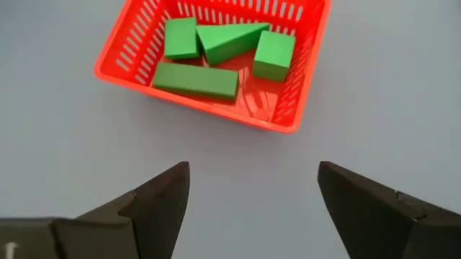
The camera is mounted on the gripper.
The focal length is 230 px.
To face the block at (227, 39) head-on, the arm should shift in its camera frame up.
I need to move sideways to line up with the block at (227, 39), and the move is 1.3 centimeters to the left.
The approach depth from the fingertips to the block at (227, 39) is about 11.3 centimeters.
